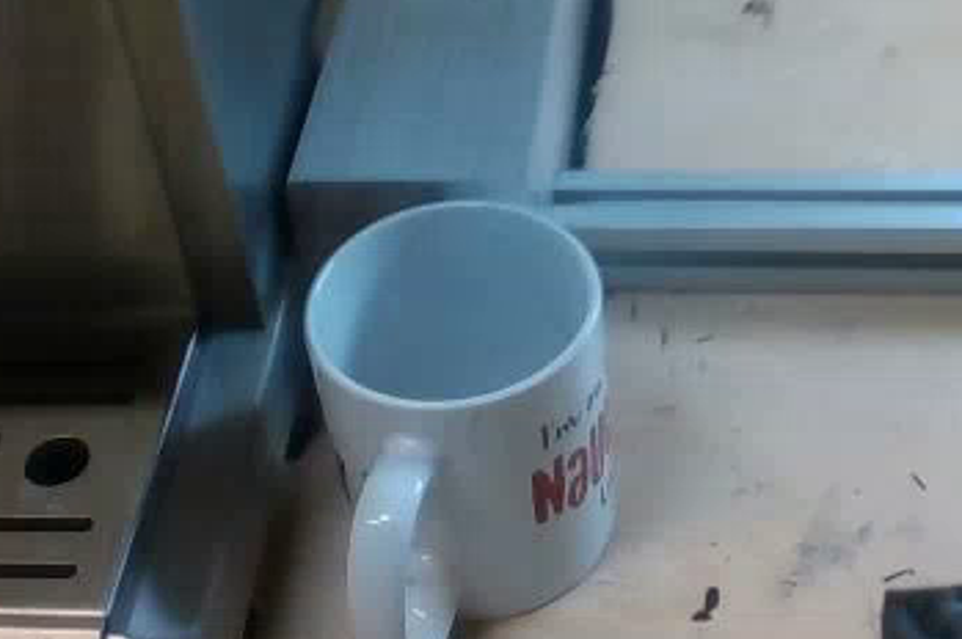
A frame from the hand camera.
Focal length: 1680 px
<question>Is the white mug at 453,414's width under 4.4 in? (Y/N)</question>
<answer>Y</answer>
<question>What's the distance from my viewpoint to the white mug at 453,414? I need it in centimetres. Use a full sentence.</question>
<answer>From the lens, the white mug at 453,414 is about 43.3 cm away.</answer>
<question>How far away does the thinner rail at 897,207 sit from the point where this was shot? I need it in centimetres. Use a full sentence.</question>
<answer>The thinner rail at 897,207 is at a depth of 55.1 cm.</answer>
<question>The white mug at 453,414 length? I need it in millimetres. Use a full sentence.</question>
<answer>The physical length of the white mug at 453,414 comes to roughly 121 mm.</answer>
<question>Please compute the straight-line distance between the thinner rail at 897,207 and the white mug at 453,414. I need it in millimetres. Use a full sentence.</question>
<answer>From the thinner rail at 897,207 to the white mug at 453,414 it is 200 mm.</answer>
